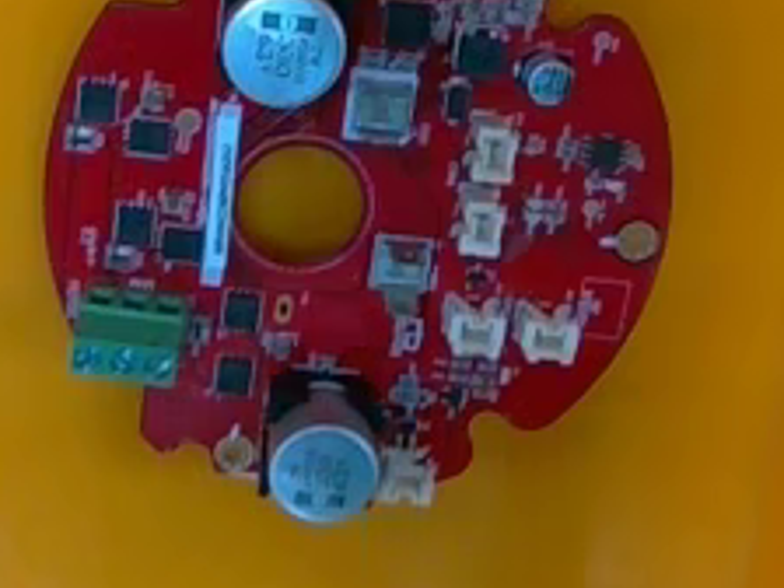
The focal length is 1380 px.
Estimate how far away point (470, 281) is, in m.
0.203
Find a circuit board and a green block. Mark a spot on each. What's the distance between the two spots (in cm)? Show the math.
Circuit board: at (516, 204), depth: about 20.1 cm
Green block: at (110, 330), depth: about 19.4 cm
Gap in the image plane: about 6.1 cm
Depth gap = 20.1 - 19.4 = 0.7 cm
Straight-line distance = sqrt(gap in the image plane^2 + depth gap^2) = sqrt(6.1^2 + 0.7^2) = 6.1 cm
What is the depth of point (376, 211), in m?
0.201
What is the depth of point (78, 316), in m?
0.197
